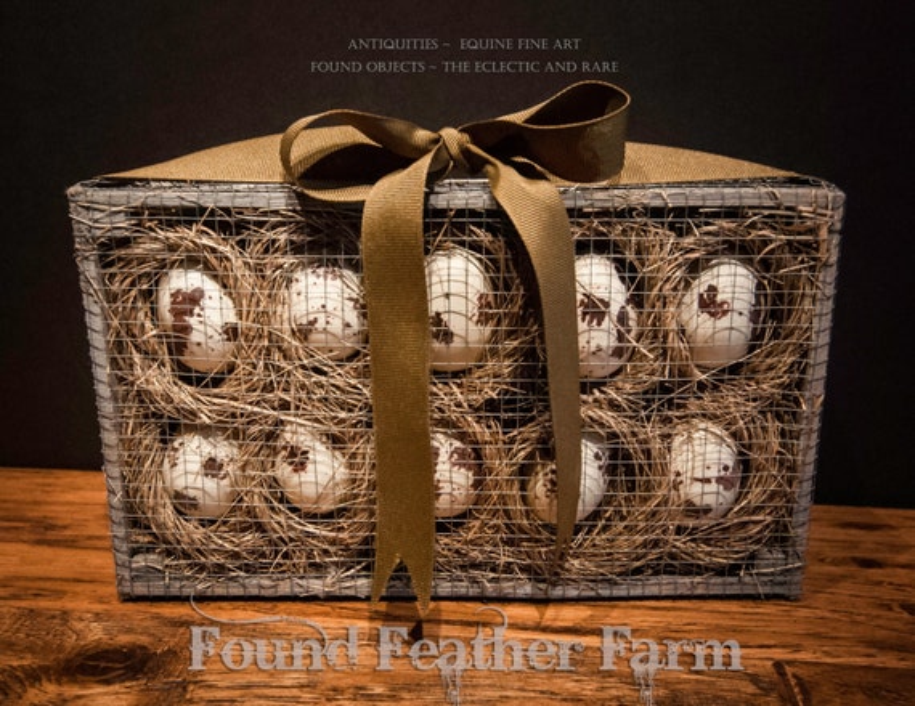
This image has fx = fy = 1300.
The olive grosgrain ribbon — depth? Roughly 0.38 m from the viewpoint.
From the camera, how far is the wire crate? Around 0.41 m.
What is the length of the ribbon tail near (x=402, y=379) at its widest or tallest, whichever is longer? About 0.13 m.
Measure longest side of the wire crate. close to 0.23 m
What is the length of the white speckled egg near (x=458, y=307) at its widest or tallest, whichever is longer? Estimated 0.04 m.
